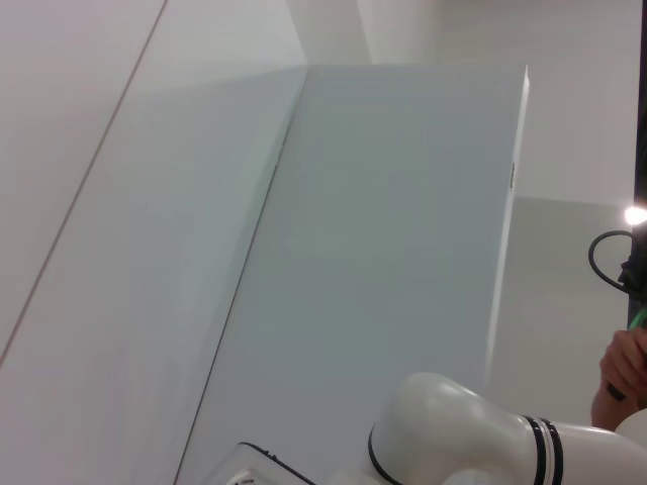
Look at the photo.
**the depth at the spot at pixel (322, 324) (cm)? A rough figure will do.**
92 centimetres

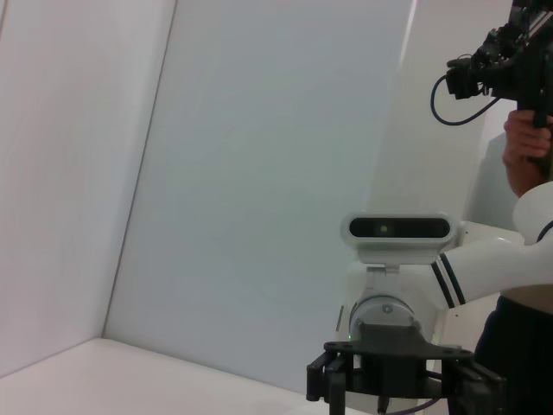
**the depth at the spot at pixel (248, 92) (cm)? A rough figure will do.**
89 centimetres

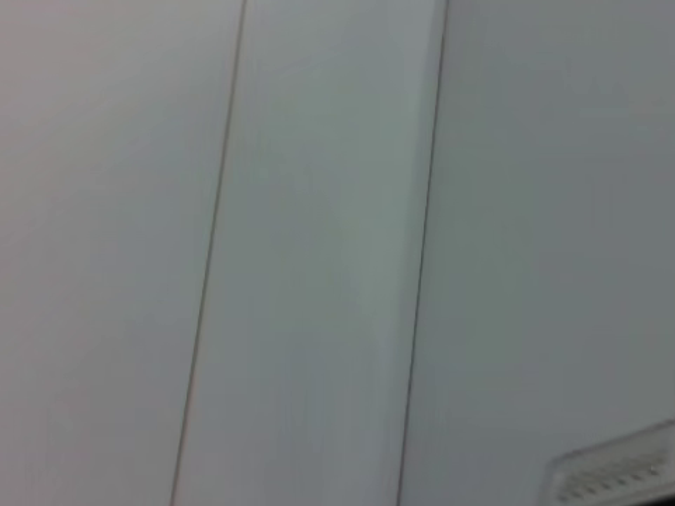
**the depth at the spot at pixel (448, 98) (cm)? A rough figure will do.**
104 centimetres

